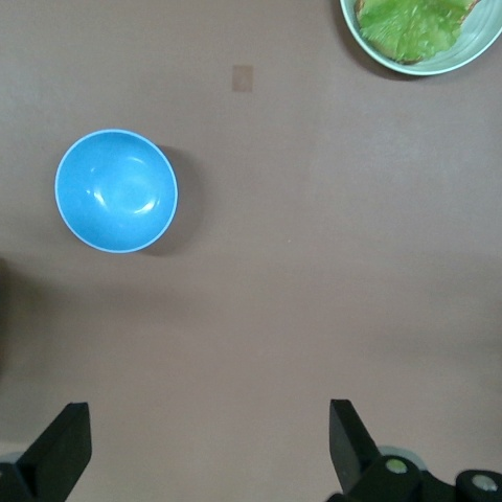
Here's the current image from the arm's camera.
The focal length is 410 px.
Suppose the blue bowl @ (116, 190) moved straight down the image without any sideways drift. Would it end up in the right half of the frame?
[1] yes [2] no

[2]

If the blue bowl @ (116, 190) were pushed to the left in the image, would it end up nearer the photo's centre?
[1] yes [2] no

[2]

